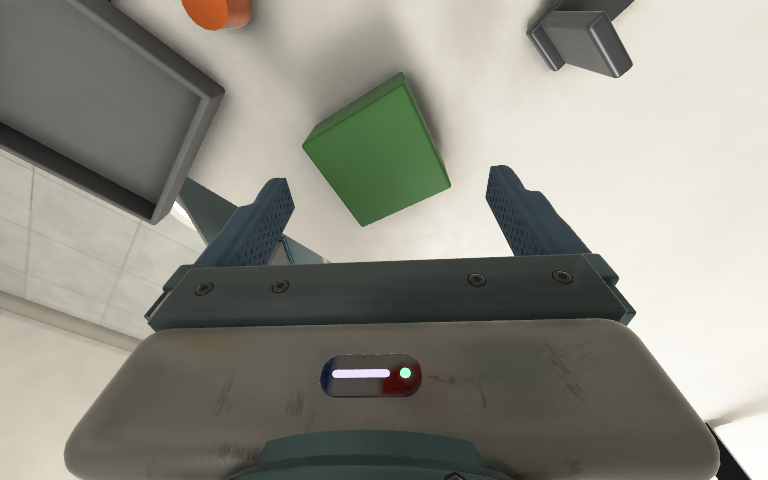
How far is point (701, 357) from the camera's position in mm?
377

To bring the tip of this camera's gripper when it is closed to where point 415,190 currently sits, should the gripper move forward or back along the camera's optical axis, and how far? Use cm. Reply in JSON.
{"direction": "forward", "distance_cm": 2.6}

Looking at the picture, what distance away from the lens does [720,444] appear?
1.597 ft

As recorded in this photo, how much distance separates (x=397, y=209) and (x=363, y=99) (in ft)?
0.24

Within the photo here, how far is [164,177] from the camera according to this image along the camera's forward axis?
0.743 ft

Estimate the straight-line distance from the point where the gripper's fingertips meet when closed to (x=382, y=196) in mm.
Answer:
30

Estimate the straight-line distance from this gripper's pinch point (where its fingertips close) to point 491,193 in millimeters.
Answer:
56

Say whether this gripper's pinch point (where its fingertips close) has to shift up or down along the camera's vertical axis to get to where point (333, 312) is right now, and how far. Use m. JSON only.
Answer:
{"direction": "down", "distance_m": 0.047}

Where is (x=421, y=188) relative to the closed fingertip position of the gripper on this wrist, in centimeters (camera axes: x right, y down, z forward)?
(2.3, -0.4, 2.5)

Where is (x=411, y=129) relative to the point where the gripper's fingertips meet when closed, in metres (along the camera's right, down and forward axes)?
(0.014, -0.034, 0.002)

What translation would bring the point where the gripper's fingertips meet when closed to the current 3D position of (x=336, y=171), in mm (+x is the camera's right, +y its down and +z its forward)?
(-32, -14, 19)

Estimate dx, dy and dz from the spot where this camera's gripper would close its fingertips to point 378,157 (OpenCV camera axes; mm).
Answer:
(-5, -21, 13)

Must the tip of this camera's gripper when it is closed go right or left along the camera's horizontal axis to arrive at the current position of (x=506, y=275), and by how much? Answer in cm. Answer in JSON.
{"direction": "right", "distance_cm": 2.9}

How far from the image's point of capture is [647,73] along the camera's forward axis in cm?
17.7

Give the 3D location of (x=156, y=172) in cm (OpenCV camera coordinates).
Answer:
(-17.9, -5.3, 22.4)

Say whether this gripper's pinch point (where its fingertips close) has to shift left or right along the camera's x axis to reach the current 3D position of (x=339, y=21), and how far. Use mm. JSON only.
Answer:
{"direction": "left", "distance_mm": 28}

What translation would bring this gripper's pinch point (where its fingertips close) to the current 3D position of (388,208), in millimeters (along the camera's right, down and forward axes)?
(1, 8, 36)

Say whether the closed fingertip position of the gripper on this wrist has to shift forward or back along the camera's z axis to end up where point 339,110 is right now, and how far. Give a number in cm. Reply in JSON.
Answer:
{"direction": "forward", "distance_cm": 3.0}

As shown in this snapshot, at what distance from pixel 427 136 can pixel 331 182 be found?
0.219 feet

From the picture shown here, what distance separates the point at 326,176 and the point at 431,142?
6.9 centimetres
